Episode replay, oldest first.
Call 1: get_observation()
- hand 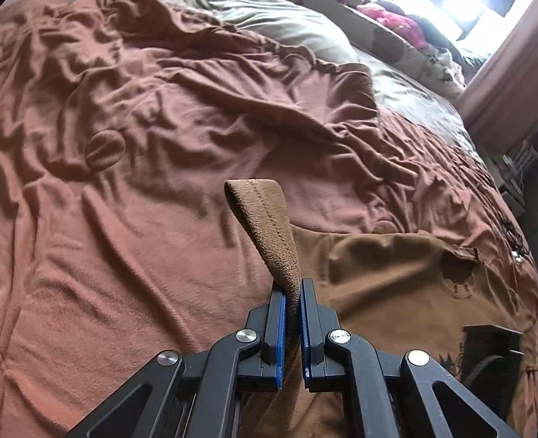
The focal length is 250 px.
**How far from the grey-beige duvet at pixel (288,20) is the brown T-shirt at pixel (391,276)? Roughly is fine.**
Looks like 662 mm.

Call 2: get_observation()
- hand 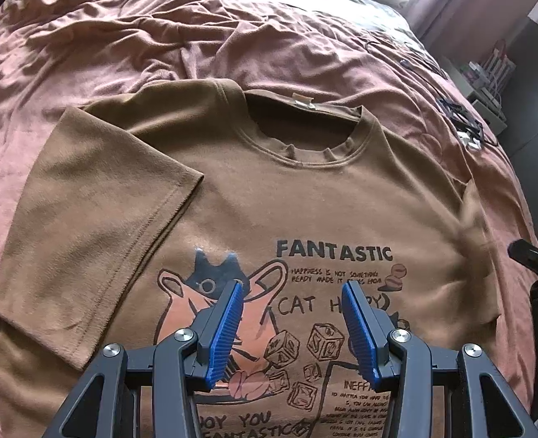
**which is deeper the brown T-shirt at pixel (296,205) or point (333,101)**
It's point (333,101).

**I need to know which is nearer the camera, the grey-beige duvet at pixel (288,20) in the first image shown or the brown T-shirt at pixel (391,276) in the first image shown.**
Going with the brown T-shirt.

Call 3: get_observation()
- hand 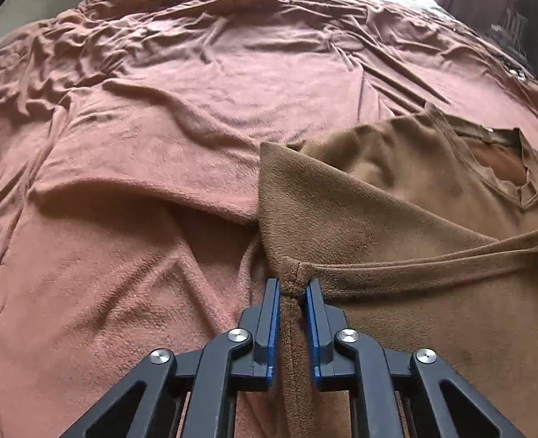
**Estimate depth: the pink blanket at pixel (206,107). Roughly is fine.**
227 mm.

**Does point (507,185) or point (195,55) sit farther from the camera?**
Point (195,55).

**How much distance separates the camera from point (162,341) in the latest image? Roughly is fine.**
Its depth is about 120 mm.

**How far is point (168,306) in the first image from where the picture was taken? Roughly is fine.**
About 190 mm from the camera.

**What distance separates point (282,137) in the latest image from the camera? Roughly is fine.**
I'd estimate 203 mm.

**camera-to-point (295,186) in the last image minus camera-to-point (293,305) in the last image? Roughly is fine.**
About 32 mm.

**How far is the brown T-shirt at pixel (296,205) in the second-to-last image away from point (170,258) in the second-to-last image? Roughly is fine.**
Best guess: 115 mm.

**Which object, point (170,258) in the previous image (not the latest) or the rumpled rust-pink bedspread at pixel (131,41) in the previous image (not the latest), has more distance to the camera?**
Probably the rumpled rust-pink bedspread at pixel (131,41) in the previous image (not the latest).

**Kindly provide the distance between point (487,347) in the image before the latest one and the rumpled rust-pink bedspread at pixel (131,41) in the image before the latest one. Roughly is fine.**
Approximately 594 mm.

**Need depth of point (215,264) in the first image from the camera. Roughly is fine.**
Roughly 236 mm from the viewpoint.

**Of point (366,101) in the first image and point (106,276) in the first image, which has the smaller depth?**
point (106,276) in the first image

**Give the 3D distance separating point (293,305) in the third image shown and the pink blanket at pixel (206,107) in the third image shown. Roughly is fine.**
Approximately 201 mm.

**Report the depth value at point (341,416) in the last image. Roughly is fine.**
The depth is 94 mm.

